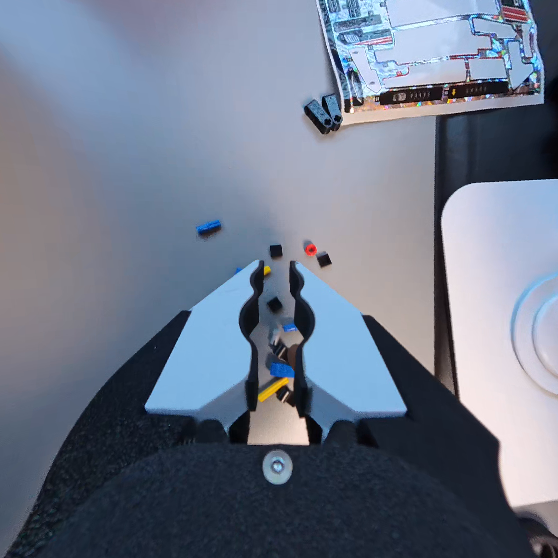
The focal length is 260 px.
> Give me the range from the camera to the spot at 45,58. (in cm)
17.4 cm
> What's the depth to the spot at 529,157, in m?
0.196 m
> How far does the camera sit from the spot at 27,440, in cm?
15.7 cm
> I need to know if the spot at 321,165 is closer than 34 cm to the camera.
yes
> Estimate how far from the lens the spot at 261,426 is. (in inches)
6.6 in
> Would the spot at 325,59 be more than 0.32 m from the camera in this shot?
no
